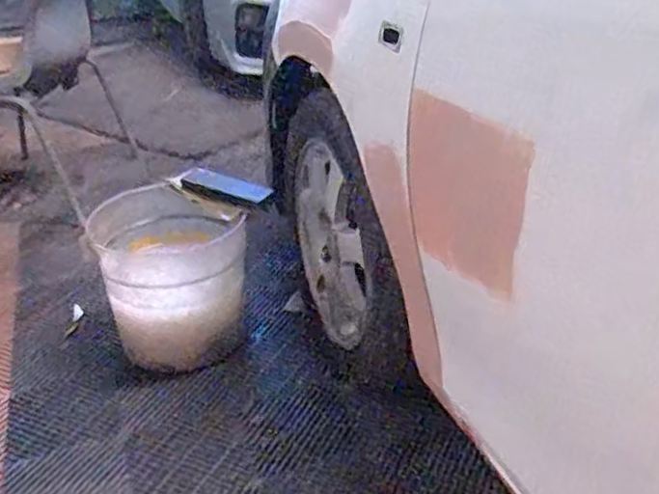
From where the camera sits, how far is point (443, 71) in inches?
30.32

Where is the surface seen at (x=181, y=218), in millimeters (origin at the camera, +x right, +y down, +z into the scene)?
(-329, -63, 1523)

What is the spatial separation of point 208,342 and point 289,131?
1.529 ft

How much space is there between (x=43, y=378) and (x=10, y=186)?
104.6 centimetres

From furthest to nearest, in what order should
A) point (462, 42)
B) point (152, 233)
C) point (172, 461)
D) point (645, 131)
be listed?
1. point (152, 233)
2. point (172, 461)
3. point (462, 42)
4. point (645, 131)

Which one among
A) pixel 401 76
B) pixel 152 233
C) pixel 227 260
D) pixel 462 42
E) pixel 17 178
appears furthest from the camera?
pixel 17 178

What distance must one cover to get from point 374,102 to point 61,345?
37.67 inches

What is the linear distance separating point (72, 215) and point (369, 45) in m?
1.619

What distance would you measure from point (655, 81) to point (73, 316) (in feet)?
4.523

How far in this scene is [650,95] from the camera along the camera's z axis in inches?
23.35

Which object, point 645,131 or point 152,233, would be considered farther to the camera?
point 152,233

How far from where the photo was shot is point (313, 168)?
137.2 centimetres

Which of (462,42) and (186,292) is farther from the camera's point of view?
(186,292)

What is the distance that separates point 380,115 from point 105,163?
5.785ft

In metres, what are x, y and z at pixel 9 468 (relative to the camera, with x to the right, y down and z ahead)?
(-0.562, 0.388, 1.200)

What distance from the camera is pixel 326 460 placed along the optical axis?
1208 mm

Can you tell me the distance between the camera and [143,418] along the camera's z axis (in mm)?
1303

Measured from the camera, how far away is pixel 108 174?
96.70 inches

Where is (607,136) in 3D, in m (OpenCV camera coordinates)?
(0.253, -0.101, 0.622)

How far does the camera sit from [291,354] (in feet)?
4.755

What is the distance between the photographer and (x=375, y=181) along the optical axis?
3.185ft

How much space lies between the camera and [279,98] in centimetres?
141.3

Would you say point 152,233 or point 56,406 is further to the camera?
point 152,233
